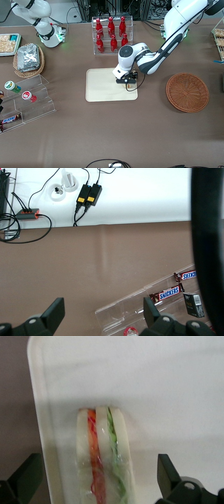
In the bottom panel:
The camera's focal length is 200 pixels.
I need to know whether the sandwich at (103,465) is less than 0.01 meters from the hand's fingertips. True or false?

False

